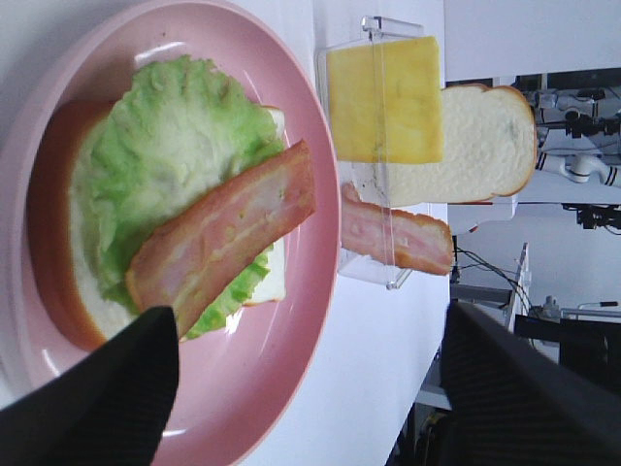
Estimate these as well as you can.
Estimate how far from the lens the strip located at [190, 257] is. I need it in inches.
7.5
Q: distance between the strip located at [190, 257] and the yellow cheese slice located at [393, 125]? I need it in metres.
0.186
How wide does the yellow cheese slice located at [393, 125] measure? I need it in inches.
3.2
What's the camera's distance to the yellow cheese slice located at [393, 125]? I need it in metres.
0.325
